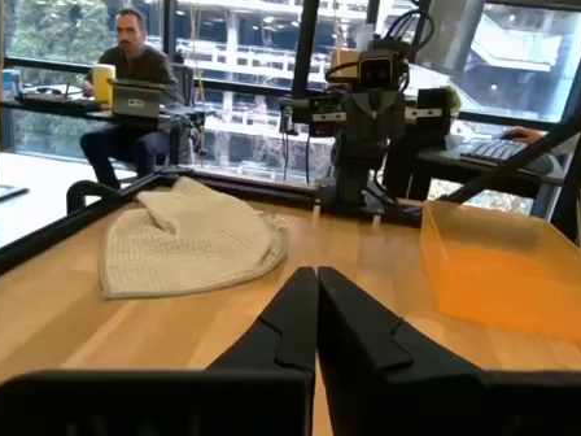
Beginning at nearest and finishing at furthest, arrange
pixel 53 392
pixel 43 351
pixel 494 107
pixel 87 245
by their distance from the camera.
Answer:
pixel 53 392, pixel 43 351, pixel 87 245, pixel 494 107

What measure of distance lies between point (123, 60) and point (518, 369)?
8.759ft

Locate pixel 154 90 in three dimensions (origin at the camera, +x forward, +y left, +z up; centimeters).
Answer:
(207.3, 68.0, 63.8)

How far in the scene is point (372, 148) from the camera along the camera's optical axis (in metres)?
0.724

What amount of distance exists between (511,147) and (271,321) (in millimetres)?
1361

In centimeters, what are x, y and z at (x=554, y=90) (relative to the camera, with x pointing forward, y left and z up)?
(294.2, -182.5, 88.5)

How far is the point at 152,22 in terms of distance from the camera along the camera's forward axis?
338.5 centimetres

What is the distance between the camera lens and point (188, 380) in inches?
1.39

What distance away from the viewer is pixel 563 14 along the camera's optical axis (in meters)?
2.814

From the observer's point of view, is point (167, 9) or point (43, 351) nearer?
point (43, 351)

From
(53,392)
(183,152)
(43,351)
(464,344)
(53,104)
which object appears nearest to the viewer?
(53,392)

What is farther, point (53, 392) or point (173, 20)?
point (173, 20)

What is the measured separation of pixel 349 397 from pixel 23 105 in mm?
2581

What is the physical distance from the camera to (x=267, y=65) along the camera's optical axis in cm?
318.6

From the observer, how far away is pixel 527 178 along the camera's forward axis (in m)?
1.001

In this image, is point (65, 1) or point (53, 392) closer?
point (53, 392)

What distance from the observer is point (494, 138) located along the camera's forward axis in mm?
1412

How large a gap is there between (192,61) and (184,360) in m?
3.262

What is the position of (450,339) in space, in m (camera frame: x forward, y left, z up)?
(0.434, -0.163, -0.124)

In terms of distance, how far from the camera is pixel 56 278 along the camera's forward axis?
17.69 inches

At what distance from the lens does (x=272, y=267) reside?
1.761 ft

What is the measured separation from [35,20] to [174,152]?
2293 mm

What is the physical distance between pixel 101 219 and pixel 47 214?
2.678 metres
